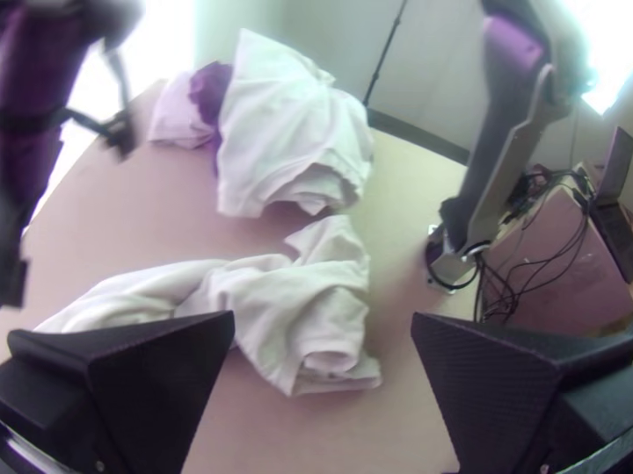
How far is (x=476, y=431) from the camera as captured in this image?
0.195 feet

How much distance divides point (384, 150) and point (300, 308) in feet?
1.294

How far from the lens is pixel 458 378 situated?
0.238 feet

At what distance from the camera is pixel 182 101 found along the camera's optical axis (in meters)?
0.450

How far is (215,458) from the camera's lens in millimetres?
261

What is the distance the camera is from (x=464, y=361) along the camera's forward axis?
2.77 inches

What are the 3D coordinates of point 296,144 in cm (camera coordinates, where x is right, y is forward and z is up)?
(-2.6, 38.9, 12.3)

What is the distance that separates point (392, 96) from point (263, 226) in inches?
62.66

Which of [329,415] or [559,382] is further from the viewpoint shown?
[329,415]

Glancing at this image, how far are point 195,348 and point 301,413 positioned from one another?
28.9 cm

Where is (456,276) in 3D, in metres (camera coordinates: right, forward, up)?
(0.213, 0.423, -0.060)

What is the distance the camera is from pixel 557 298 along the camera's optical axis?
694 mm

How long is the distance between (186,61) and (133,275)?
833 millimetres

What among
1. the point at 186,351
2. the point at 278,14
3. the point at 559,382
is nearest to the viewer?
the point at 559,382

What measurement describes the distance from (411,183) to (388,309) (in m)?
0.252

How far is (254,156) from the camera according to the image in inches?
14.44

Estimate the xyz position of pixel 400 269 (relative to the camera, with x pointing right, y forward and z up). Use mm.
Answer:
(124, 434, -48)

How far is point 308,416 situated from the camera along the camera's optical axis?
309 millimetres

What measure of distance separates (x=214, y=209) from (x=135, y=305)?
187mm

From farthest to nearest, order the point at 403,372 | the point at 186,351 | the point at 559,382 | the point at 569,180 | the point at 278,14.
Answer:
the point at 278,14
the point at 569,180
the point at 403,372
the point at 186,351
the point at 559,382

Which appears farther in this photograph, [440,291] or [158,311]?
[440,291]

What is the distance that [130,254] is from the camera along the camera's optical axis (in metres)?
0.366

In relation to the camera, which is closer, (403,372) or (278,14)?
(403,372)
